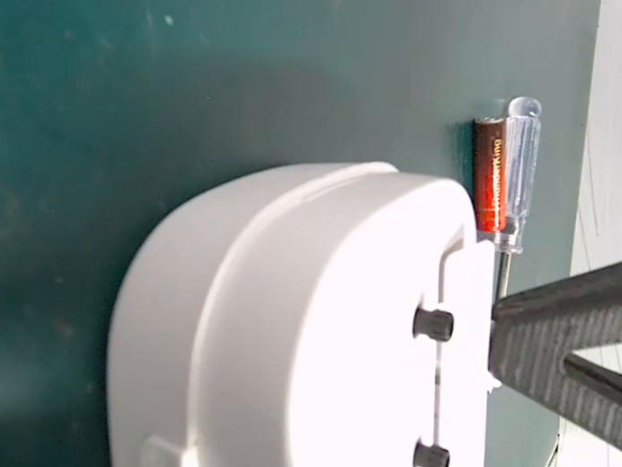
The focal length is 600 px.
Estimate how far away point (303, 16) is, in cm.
13.8
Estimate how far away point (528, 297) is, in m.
0.14
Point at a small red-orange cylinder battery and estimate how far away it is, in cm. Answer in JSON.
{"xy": [488, 130], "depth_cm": 26.1}
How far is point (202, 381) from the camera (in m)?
0.09
